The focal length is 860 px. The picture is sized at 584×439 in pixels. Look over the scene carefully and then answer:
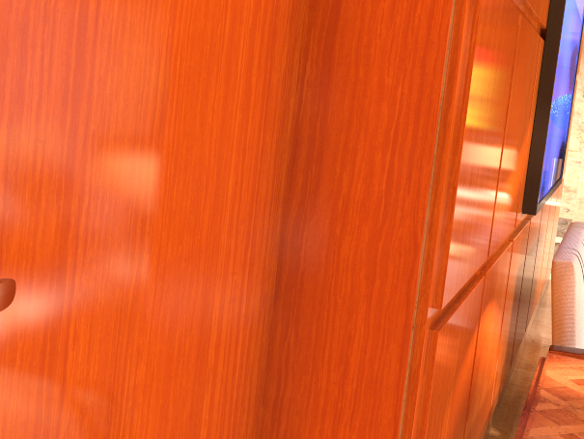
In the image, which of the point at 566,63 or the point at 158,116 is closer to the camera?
the point at 158,116

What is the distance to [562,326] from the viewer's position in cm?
376

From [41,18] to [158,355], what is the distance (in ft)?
2.18

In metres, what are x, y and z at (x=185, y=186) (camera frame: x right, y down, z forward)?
(-0.18, -0.06, 1.48)

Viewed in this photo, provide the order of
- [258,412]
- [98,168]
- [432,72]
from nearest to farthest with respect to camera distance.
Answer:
[98,168] < [432,72] < [258,412]

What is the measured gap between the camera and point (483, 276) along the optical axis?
8.66ft

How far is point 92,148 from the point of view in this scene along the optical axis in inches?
46.6

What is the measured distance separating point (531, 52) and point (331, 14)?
1391mm

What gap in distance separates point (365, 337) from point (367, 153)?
1.34 feet

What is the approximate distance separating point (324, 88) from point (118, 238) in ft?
2.50

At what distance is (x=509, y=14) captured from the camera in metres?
2.30

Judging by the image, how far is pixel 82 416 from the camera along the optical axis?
1.28m

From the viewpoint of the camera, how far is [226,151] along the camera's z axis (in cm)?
161

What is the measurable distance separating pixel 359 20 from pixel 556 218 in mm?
5316

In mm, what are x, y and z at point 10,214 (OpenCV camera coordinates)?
(-346, -6, 1040)

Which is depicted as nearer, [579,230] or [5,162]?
[5,162]

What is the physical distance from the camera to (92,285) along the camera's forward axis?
1.24m

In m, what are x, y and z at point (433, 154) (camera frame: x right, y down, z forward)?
(0.30, -0.14, 1.84)

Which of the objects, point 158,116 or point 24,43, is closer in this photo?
point 24,43

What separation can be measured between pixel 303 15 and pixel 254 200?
0.44 m

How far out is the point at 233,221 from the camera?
1.70m

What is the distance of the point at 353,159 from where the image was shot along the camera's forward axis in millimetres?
1888

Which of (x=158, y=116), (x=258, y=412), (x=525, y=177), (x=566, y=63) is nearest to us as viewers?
(x=158, y=116)
